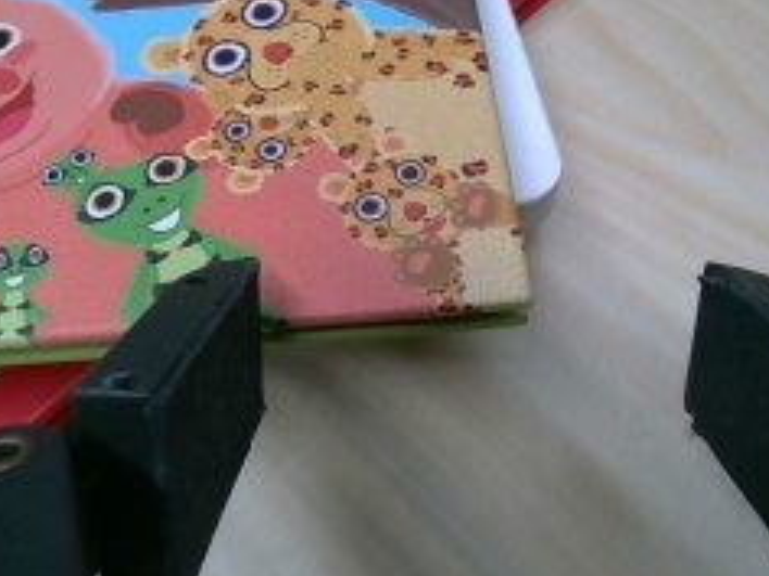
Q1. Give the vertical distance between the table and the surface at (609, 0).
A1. approx. 0.0 cm

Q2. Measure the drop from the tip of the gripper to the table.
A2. approx. 2.4 cm

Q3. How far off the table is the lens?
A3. approx. 12.5 cm

